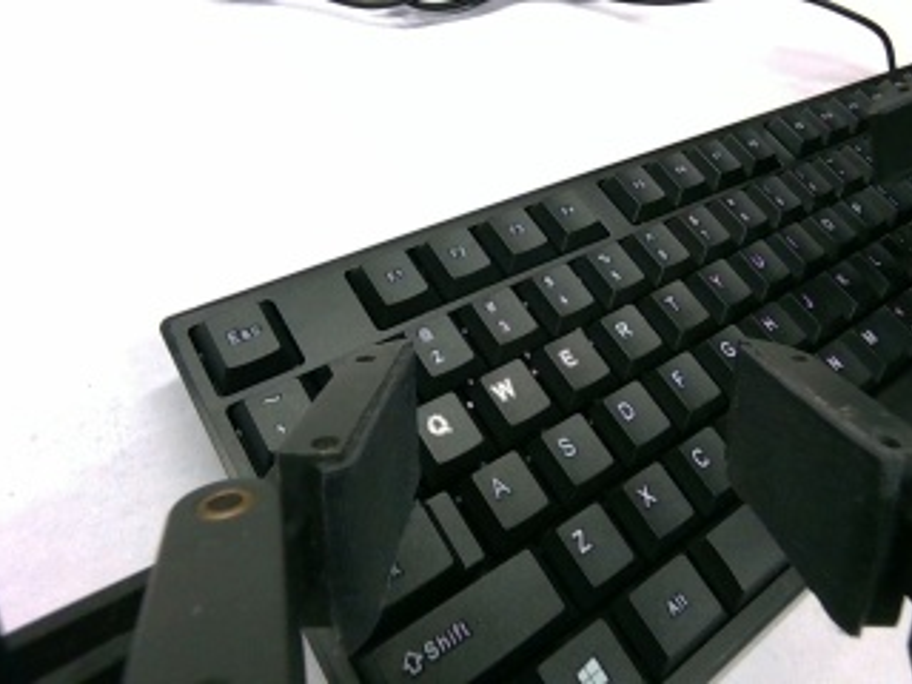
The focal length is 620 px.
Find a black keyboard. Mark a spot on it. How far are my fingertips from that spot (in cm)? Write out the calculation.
Where the fingertips would meet: at (576, 383), depth: about 11.4 cm
Black keyboard: at (588, 571), depth: about 12.8 cm
Forward = object depth - fingertip depth = 12.8 - 11.4 = 1.4 cm
Right of the fingertips: about 0.4 cm
Down from the fingertips: about 4.0 cm
Distance = sqrt(forward^2 + right^2 + down^2) = sqrt(1.4^2 + 0.4^2 + 4.0^2) = 4.3 cm
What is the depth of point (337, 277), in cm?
15.4
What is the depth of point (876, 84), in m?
0.273
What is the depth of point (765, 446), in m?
0.093
